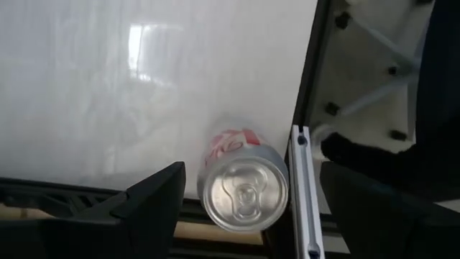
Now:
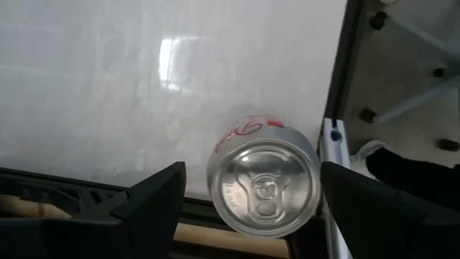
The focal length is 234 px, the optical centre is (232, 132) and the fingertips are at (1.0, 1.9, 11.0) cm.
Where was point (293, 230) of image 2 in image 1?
[268, 226]
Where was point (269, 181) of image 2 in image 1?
[249, 188]
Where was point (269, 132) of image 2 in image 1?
[249, 150]
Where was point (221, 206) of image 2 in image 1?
[209, 209]
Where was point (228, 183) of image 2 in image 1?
[216, 191]
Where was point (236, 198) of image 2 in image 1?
[223, 203]
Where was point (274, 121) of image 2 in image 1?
[252, 139]
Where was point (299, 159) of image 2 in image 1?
[272, 171]
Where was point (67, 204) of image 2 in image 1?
[55, 209]
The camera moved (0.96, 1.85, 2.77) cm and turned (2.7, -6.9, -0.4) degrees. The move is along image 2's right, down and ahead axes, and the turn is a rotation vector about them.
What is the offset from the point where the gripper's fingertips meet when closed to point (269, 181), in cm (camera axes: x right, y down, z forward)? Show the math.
In image 1: (249, 188)
Lens distortion: small
With the camera's turn undone = (249, 188) rotated by (-2.7, 6.9, 0.4) degrees = (278, 201)
Disparity in y = 201 - 181 = 20 px
Pixels from centre = 201 - 132 = 69 px
Depth = (focal length * move down - pixels from centre * move ahead) / disparity = (234 * 1.85 - 69 * 2.77) / 20 = (432.9 - 191.13) / 20 = 241.77 / 20 = 12.1 cm
Right of the camera = (x - centre x) * depth / focal length = (269 - 232) * 12.1 / 234 = 1.9 cm
Down from the camera = (y - centre y) * depth / focal length = (181 - 132) * 12.1 / 234 = 2.5 cm
From the fingertips = (right, down, depth) - fingertips = (1.9, 2.5, 12.1) - (1.0, 1.9, 11.0) = (0.9, 0.6, 1.1) cm
Between the fingers? maybe
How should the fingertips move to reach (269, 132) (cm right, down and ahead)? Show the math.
In image 1: (249, 150)
Lens distortion: small
With the camera's turn undone = (249, 150) rotated by (-2.7, 6.9, 0.4) degrees = (278, 162)
Disparity in y = 162 - 132 = 30 px
Pixels from centre = 162 - 132 = 30 px
Depth = (focal length * move down - pixels from centre * move ahead) / disparity = (234 * 1.85 - 30 * 2.77) / 30 = (432.9 - 83.1) / 30 = 349.8 / 30 = 11.7 cm
Right of the camera = (x - centre x) * depth / focal length = (269 - 232) * 11.7 / 234 = 1.8 cm
Down from the camera = (y - centre y) * depth / focal length = (132 - 132) * 11.7 / 234 = 0.0 cm
From the fingertips = (right, down, depth) - fingertips = (1.8, 0.0, 11.7) - (1.0, 1.9, 11.0) = (0.8, -1.9, 0.7) cm
Between the fingers? maybe
